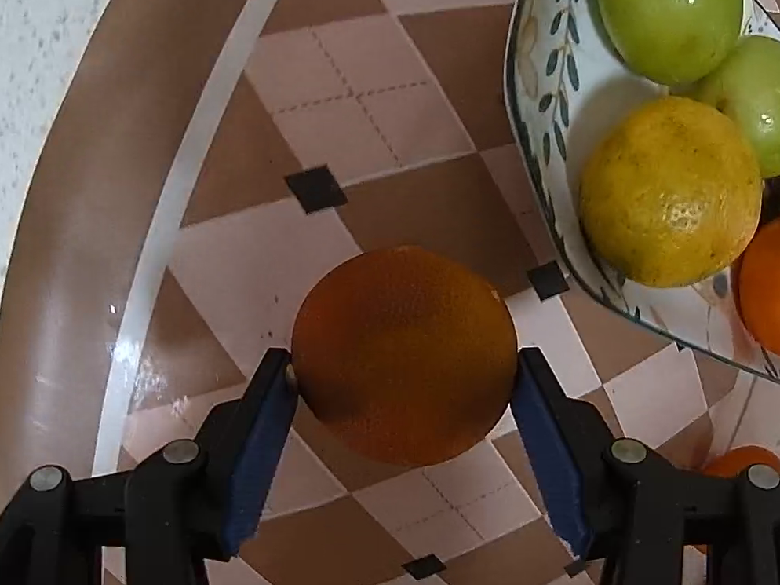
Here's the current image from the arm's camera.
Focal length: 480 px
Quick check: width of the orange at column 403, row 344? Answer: 51 millimetres
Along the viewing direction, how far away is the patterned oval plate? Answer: 149 millimetres
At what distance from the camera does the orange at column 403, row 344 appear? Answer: 94 millimetres
